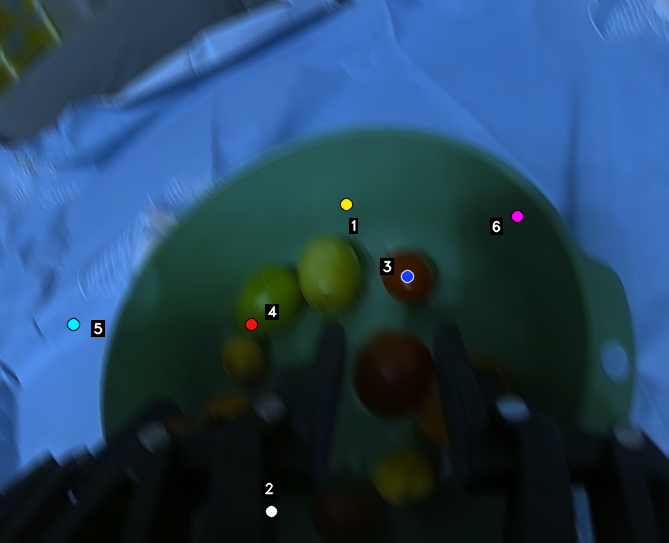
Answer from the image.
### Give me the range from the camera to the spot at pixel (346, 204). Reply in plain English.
I'd say 20.8 centimeters.

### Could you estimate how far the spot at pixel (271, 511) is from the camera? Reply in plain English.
5.8 centimeters.

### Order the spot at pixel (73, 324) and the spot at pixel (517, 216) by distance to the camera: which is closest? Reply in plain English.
It looks like the spot at pixel (517, 216) is nearer.

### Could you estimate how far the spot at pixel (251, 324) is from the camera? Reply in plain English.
Estimated at 21.5 centimeters.

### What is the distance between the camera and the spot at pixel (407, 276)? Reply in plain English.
Looks like 19.3 centimeters.

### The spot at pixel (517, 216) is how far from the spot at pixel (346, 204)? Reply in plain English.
Just about 9.8 centimeters.

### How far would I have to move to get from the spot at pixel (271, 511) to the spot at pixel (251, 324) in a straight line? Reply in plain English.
Approximately 16.1 centimeters.

